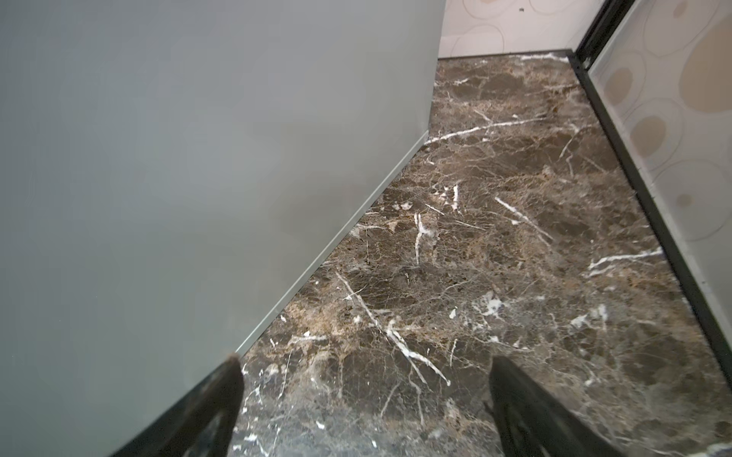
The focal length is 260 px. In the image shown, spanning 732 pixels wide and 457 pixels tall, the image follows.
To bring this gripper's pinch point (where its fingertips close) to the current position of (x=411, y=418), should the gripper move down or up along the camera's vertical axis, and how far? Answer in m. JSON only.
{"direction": "down", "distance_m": 0.133}

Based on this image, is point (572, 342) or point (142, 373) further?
point (572, 342)

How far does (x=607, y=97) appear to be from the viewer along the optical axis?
1.571ft

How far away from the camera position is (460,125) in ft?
1.399

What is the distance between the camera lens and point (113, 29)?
0.332 ft

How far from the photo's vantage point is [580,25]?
47.9 centimetres

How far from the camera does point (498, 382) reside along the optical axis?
3.46 inches

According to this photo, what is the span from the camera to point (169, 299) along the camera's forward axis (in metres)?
0.189

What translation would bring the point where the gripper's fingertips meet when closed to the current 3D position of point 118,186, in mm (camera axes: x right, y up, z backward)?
(-125, 69, -36)

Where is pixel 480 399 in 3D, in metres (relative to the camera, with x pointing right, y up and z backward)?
(0.118, -0.167, -0.262)

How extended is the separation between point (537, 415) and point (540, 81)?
1.798ft

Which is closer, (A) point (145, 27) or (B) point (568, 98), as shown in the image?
(A) point (145, 27)

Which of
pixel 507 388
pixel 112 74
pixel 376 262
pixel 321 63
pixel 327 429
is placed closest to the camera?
pixel 507 388

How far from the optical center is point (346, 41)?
0.192 metres

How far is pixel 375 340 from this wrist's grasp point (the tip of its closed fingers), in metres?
0.215

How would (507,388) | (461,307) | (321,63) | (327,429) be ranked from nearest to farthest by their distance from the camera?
(507,388) → (321,63) → (327,429) → (461,307)

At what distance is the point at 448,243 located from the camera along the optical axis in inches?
13.31

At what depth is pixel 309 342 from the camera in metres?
0.302

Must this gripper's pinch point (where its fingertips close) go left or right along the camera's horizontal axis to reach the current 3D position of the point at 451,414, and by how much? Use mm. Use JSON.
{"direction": "right", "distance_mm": 87}

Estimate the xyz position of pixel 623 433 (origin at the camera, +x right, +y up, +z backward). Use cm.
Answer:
(24.3, -18.3, -24.0)

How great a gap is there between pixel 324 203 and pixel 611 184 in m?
0.392

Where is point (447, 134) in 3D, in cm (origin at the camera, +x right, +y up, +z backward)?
(13.4, 14.0, -42.0)

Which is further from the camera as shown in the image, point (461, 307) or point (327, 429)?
point (461, 307)

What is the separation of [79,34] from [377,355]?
30.5cm

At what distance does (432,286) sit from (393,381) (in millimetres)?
108

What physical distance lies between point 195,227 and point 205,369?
17.0 cm

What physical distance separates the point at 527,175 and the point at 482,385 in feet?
0.891
